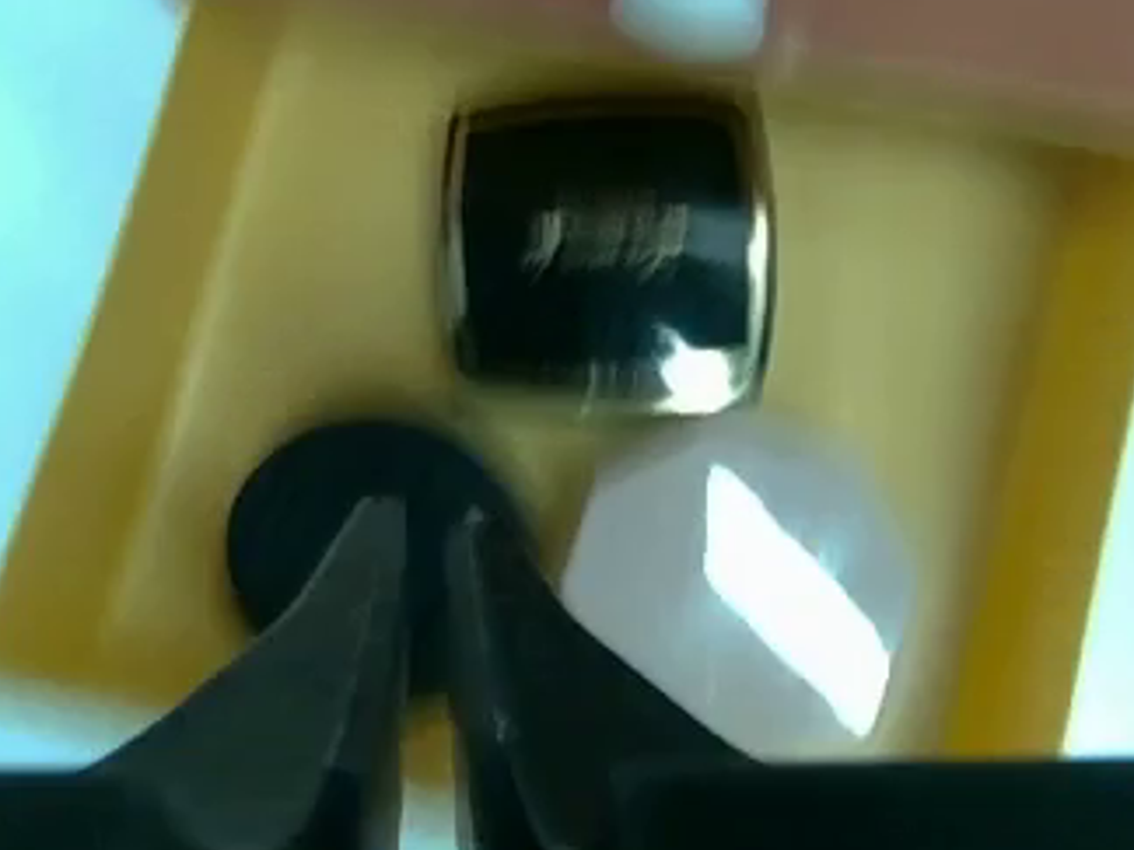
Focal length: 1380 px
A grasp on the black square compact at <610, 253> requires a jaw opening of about 6.3 cm.
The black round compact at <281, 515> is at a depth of 26.6 cm.
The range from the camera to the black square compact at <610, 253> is 26.5 cm.
